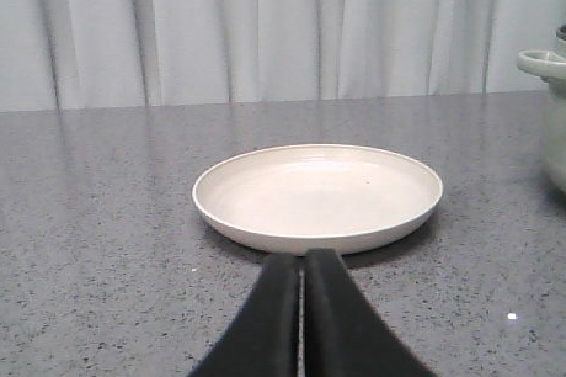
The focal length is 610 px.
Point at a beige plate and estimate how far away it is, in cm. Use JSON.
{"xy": [294, 198], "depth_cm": 51.3}
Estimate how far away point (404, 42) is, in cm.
88.4
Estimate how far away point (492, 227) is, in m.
0.466
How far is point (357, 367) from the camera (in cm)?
7.8
